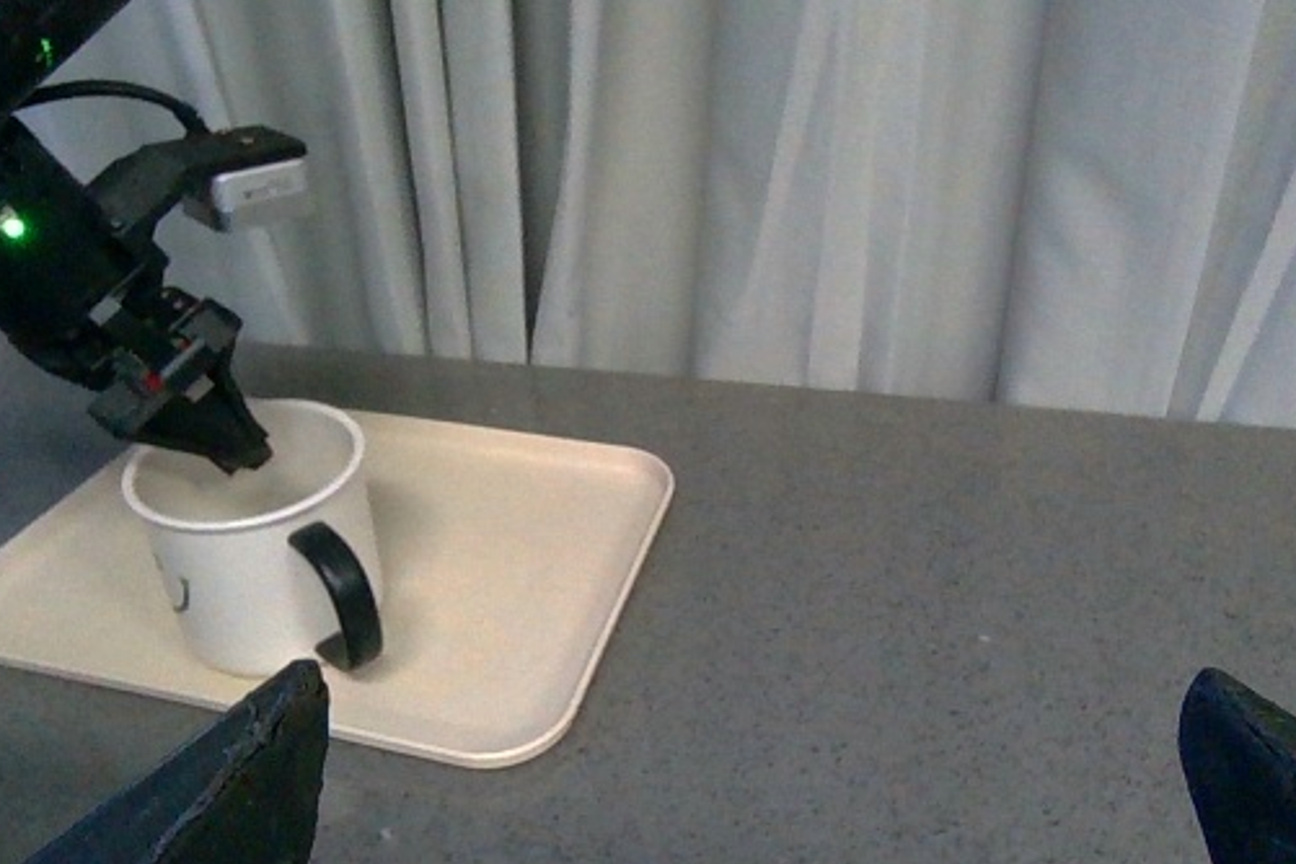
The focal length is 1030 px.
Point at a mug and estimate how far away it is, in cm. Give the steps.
Location: (265, 554)
Endpoints: (154, 555), (370, 526)
Span in the image = sqrt((370 - 154)**2 + (555 - 526)**2) = 218 px
Actual span ~ 8.4 cm
Distance from the camera = focal length * actual span / span in the image = 1030 * 8.4 / 218 = 39.7 cm
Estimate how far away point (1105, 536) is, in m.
0.524
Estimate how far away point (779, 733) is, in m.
0.414
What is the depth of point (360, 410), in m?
0.647
